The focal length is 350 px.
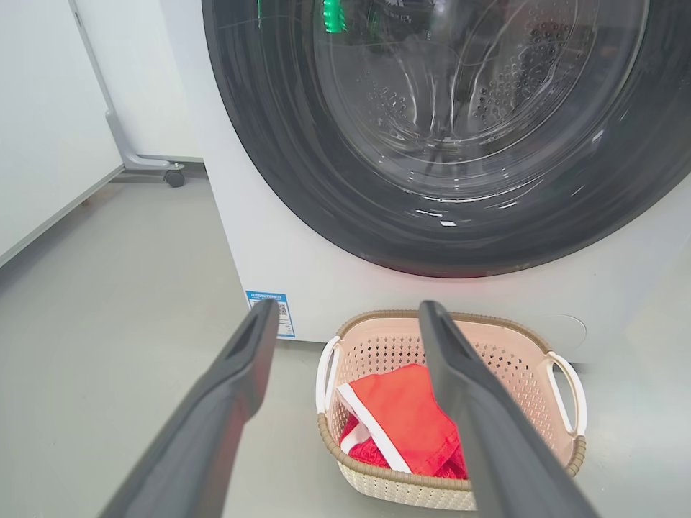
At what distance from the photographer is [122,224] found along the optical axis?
987 millimetres

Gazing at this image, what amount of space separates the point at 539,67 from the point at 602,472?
51.1 cm

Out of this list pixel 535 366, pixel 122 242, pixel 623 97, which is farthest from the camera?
pixel 122 242

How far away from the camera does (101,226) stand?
0.975m

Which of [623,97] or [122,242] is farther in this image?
[122,242]

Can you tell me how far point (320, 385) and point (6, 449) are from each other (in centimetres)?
49.8

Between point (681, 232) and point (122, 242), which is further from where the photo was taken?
point (122, 242)

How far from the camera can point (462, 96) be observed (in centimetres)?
36.9

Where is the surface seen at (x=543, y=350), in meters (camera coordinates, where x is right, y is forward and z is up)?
(0.256, 0.434, -0.118)

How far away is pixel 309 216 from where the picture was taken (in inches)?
16.17

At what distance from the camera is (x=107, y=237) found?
93.3 centimetres

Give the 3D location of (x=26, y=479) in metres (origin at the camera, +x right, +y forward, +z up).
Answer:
(-0.432, 0.450, -0.298)

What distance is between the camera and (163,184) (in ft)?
3.908

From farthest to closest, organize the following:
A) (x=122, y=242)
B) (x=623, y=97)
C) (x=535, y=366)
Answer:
1. (x=122, y=242)
2. (x=535, y=366)
3. (x=623, y=97)

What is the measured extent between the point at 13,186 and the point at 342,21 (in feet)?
2.651

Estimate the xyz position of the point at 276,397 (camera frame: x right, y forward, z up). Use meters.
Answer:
(-0.107, 0.543, -0.219)

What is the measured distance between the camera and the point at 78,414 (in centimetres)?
53.0

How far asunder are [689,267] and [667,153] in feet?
2.383

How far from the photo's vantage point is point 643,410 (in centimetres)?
50.2

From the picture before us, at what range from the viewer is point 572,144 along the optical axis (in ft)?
1.176

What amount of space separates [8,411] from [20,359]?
11.4cm

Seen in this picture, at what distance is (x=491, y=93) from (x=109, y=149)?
1.099m
